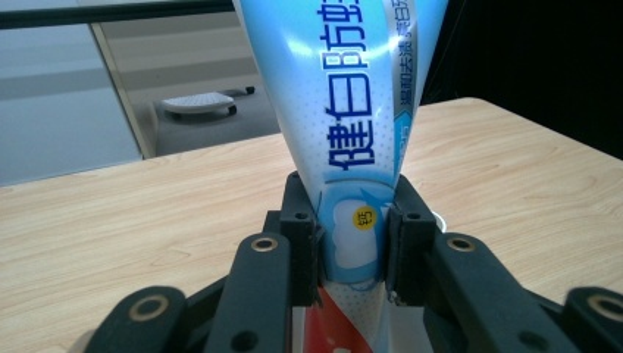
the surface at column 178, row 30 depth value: 123.3 centimetres
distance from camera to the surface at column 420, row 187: 33.9 centimetres
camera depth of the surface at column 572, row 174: 34.8 centimetres
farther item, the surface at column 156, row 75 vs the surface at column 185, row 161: The surface at column 156, row 75
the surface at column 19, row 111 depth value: 117.8 centimetres
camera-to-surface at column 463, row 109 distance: 49.9 centimetres
